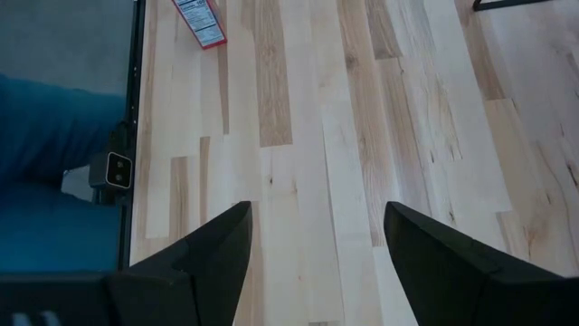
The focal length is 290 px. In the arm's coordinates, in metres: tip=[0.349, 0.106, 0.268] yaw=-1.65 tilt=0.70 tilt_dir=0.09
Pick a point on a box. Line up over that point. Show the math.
Box: at (208, 26)
Going straight down, the gripper lands at: (331, 249)
Error right in the picture ≈ -0.165 m
Error up in the picture ≈ 0.307 m
Picture right, in the arm's axes = (cos(yaw), sin(yaw)) = (cos(-1.65), sin(-1.65)) = (-0.079, -0.997)
Picture up, in the arm's axes = (-sin(yaw), cos(yaw)) = (0.997, -0.079)
Move = error right × picture right + error up × picture up = -0.165 × (-0.079, -0.997) + 0.307 × (0.997, -0.079) = (0.319, 0.140) m
Target = tip + move = (0.349, 0.106) + (0.319, 0.140) = (0.668, 0.246) m
Distance to move = √(0.319² + 0.140²) = 0.348 m
Lined up to begin with (within 0.02 m)? 0.348 ≥ 0.02, so no
